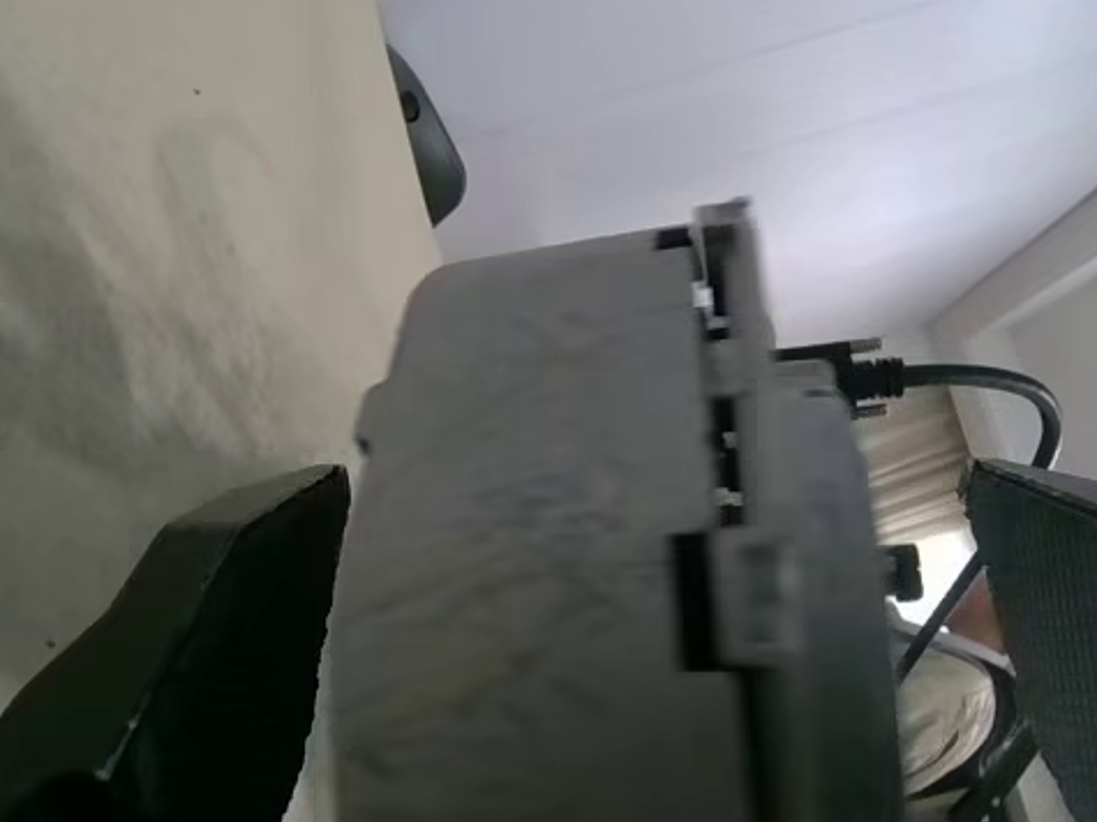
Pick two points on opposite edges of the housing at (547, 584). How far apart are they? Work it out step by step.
True size ≈ 4.8 cm
Edge pixels: (338, 584), (883, 584)
Apparent size = 883 - 338 = 545 px
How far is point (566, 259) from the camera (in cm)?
9.4
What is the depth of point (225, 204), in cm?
30.0
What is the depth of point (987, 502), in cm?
9.5
